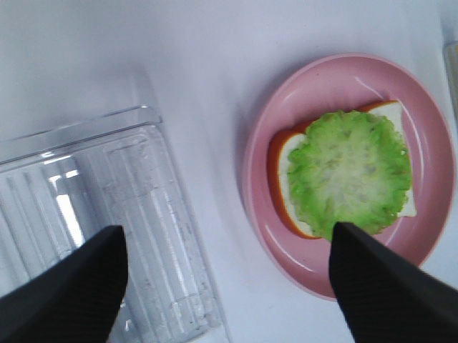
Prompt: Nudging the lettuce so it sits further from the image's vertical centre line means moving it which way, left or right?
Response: right

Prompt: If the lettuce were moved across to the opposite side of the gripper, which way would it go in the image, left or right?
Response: left

